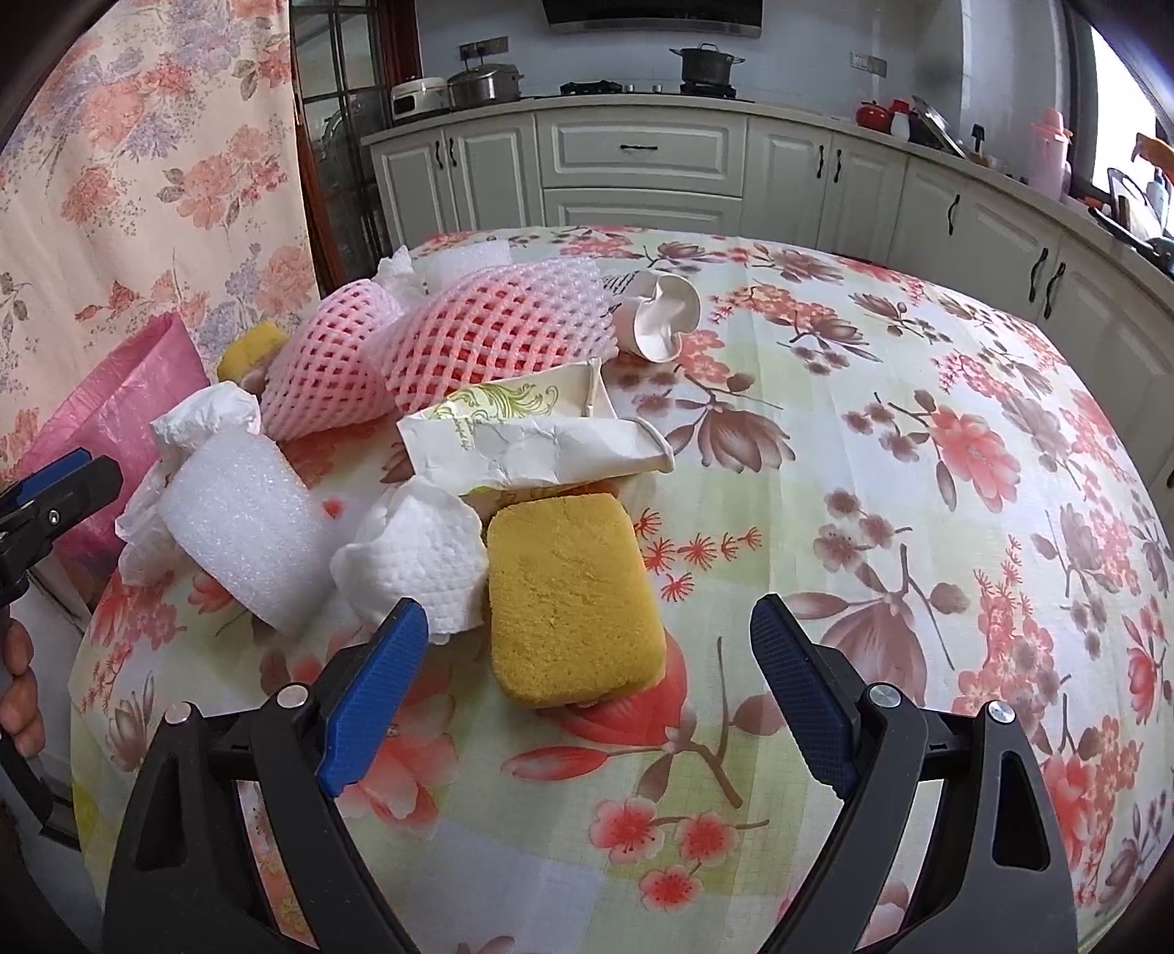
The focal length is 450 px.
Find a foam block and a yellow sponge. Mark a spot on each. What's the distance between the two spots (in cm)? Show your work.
Foam block: at (238, 508), depth: about 12.1 cm
Yellow sponge: at (577, 627), depth: about 12.3 cm
Offset in the image plane: about 12.1 cm
Depth offset = 12.3 - 12.1 = 0.2 cm
Distance = sqrt(offset in the image plane^2 + depth offset^2) = sqrt(12.1^2 + 0.2^2) = 12.1 cm
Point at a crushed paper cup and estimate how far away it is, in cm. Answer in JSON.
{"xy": [654, 306], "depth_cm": 22.8}
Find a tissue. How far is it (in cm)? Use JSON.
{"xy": [417, 544], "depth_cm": 12.2}
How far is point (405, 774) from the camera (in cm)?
12.0
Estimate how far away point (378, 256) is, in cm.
188.6
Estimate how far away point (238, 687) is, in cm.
13.6
